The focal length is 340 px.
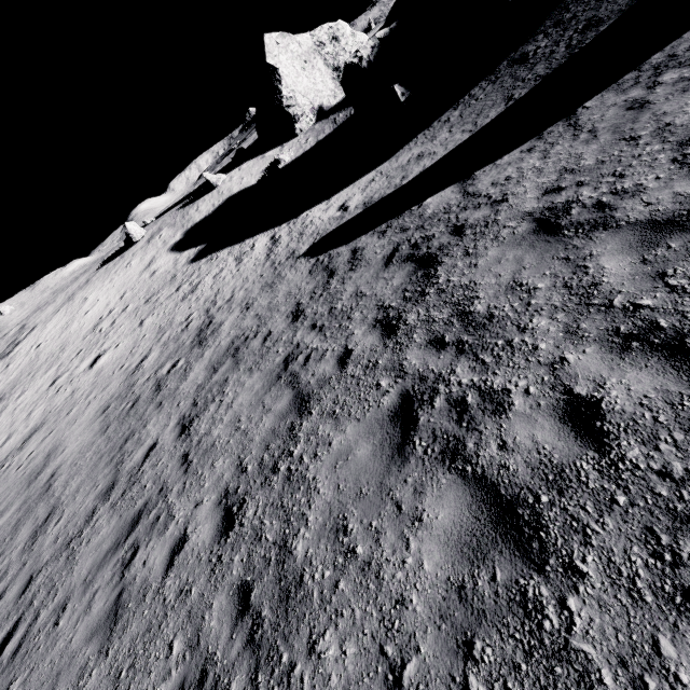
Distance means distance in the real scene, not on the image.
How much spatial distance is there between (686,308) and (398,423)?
316 cm

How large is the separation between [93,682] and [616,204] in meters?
9.68

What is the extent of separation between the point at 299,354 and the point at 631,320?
5.99 metres

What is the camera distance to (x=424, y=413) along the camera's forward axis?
436cm

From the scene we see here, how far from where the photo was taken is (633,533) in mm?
2385

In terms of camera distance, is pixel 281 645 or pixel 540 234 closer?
pixel 281 645

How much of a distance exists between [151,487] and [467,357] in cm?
692

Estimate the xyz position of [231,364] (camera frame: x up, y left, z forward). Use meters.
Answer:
(-0.57, 3.28, 9.94)

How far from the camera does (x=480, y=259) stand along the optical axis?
20.9ft

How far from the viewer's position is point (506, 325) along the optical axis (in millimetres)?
4672

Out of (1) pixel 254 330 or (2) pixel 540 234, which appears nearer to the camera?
(2) pixel 540 234

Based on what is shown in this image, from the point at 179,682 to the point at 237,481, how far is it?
244 cm

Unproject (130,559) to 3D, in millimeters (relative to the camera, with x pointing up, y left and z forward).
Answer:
(-3637, 3637, 5863)

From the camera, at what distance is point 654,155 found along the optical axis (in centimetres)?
546

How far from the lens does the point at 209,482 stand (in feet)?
20.3

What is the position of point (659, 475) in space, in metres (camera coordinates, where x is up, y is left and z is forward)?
(-0.96, -2.30, 2.53)

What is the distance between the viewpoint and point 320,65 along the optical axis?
32094 mm

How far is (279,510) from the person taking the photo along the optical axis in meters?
4.64

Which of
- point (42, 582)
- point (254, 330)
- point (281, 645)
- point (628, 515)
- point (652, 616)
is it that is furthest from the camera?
point (254, 330)

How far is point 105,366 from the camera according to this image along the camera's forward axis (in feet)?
56.5

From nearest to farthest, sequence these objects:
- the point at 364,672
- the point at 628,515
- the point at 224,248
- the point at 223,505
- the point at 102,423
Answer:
the point at 628,515, the point at 364,672, the point at 223,505, the point at 102,423, the point at 224,248

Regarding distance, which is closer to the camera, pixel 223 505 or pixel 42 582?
pixel 223 505

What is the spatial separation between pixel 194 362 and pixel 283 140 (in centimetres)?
2996
